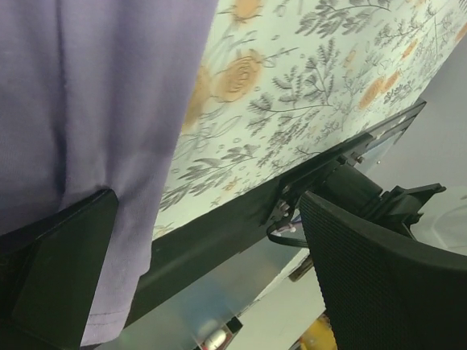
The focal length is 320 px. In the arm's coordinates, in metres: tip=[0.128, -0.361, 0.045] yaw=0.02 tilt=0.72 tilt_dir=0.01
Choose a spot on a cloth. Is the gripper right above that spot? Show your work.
Cloth: at (77, 85)
Where the gripper would land: (175, 168)
Gap right in the picture ~ -0.030 m
Gap up in the picture ~ 0.063 m
Picture right, in the arm's axes = (cos(yaw), sin(yaw)) = (cos(0.02), sin(0.02)) = (1.000, 0.020)
Picture up, in the arm's axes = (-sin(yaw), cos(yaw)) = (-0.020, 1.000)
Move = gap right * picture right + gap up * picture up = -0.030 * (1.000, 0.020) + 0.063 * (-0.020, 1.000) = (-0.031, 0.062) m
Goal = tip + move = (0.128, -0.361) + (-0.031, 0.062) = (0.097, -0.299) m
Length of the move = sqrt((-0.031)**2 + 0.062**2) = 0.069 m
Lined up (within 0.02 m)? 0.069 >= 0.02, so no
